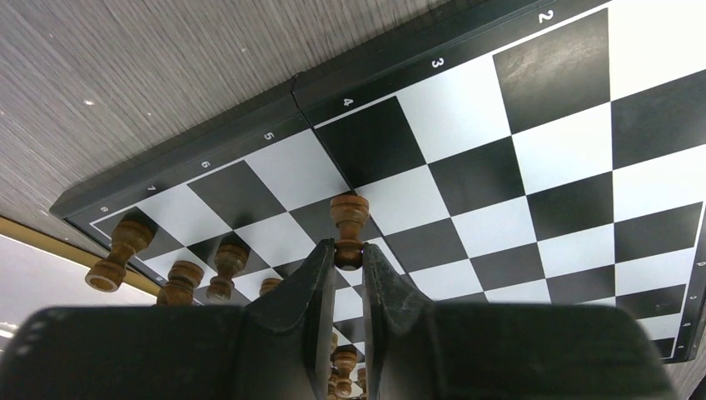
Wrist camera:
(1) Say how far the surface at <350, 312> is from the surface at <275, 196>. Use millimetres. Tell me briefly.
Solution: roughly 100mm
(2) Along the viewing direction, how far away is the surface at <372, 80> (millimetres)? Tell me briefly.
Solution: 118mm from the camera.
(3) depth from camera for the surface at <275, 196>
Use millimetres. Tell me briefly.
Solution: Maybe 156mm.
